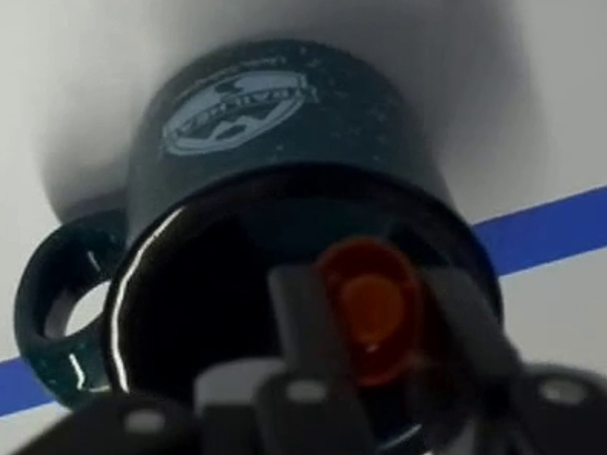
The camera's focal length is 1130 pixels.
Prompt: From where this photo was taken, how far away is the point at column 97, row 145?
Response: 0.357 m.

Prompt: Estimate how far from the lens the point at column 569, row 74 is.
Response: 0.360 m.

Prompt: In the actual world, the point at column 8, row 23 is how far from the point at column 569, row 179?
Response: 0.186 m.

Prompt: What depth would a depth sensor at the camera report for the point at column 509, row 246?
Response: 0.392 m.

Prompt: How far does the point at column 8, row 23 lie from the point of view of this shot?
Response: 0.332 m.

